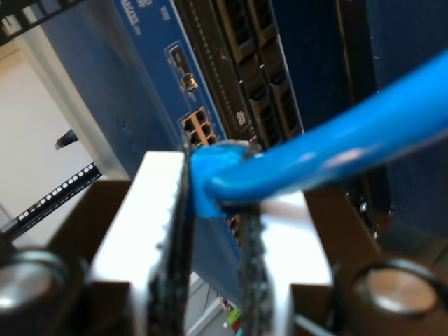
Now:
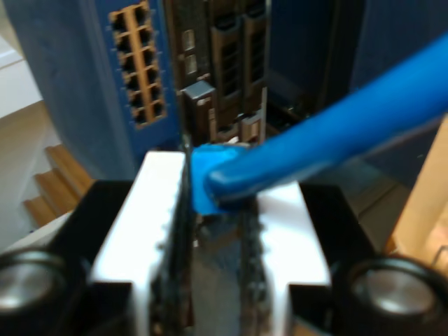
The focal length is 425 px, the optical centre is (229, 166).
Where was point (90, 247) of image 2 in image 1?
on the gripper
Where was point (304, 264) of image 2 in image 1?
on the gripper
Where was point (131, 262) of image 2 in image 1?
on the gripper
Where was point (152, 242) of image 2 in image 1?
on the gripper
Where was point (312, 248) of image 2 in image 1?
on the gripper
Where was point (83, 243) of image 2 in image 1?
on the gripper
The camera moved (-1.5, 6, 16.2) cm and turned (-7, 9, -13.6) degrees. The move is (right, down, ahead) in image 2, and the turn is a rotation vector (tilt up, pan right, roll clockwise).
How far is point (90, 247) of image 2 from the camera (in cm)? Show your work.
In image 1: it moves with the camera, so can't triangulate
Depth by eye: about 7.4 cm
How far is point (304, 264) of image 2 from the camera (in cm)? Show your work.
In image 1: it moves with the camera, so can't triangulate
Depth by eye: about 7.0 cm
